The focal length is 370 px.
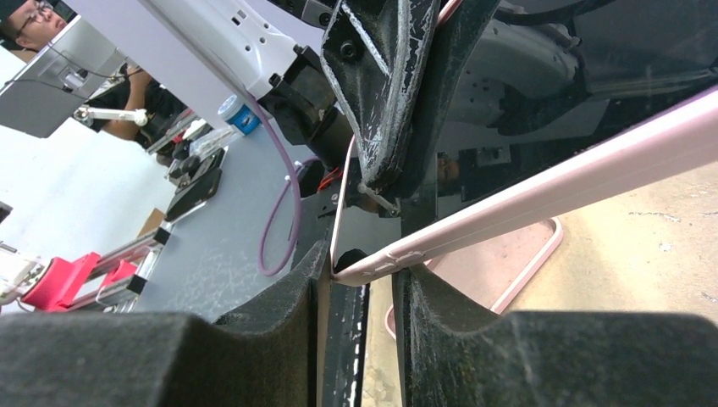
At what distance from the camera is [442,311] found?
0.08 m

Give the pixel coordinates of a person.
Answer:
(29, 15)

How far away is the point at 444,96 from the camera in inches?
4.10

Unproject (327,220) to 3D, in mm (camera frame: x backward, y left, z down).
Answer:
(-448, 47, 14)

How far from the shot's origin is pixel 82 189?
7.864ft

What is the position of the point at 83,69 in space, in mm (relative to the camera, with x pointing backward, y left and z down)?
(-1024, 797, -396)

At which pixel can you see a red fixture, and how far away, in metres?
(59, 279), 0.794 metres

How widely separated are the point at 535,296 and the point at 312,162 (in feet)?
1.24

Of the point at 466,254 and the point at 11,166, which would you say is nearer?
the point at 466,254

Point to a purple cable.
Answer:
(273, 222)

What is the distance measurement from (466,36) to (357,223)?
2.77 inches

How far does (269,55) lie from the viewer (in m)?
0.38

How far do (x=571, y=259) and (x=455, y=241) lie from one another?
20.8 centimetres

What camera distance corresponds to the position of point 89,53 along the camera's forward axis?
1005mm

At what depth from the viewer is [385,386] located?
0.29 meters

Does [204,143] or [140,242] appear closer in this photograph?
[140,242]

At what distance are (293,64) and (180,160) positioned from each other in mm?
978

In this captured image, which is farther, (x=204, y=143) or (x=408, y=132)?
(x=204, y=143)

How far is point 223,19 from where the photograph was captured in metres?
0.36

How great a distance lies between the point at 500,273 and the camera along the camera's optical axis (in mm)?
282
